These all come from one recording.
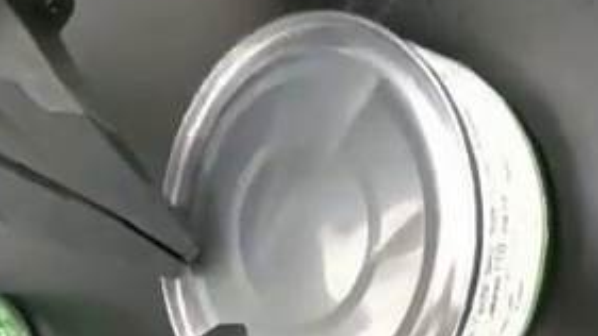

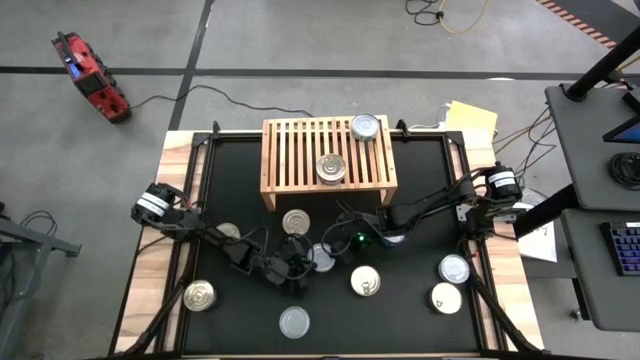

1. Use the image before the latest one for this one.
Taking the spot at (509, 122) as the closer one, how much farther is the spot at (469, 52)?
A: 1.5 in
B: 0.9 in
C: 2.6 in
B
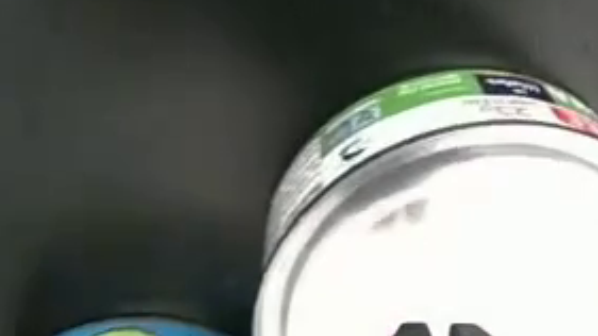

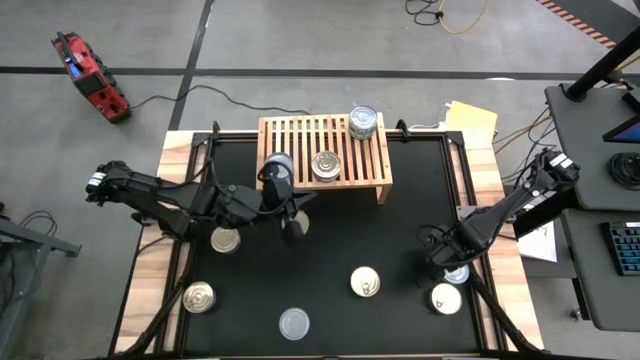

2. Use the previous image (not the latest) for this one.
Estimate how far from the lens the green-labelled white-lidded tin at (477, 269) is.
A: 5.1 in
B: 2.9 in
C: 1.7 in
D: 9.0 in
A
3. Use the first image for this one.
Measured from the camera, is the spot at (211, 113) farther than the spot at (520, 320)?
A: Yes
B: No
A
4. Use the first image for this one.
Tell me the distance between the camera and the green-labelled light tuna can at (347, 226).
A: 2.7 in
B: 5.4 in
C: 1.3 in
B
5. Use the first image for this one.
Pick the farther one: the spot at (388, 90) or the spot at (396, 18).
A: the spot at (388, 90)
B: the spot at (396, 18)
B
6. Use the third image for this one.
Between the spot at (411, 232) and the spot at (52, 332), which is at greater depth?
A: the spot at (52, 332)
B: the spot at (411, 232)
A
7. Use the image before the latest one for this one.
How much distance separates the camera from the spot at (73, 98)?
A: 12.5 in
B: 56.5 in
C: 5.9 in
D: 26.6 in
C
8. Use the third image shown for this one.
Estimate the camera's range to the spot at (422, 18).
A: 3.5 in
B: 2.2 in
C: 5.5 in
C
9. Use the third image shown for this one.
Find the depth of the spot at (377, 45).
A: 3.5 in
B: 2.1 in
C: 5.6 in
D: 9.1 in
C
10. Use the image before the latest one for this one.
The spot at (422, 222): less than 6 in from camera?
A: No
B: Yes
B
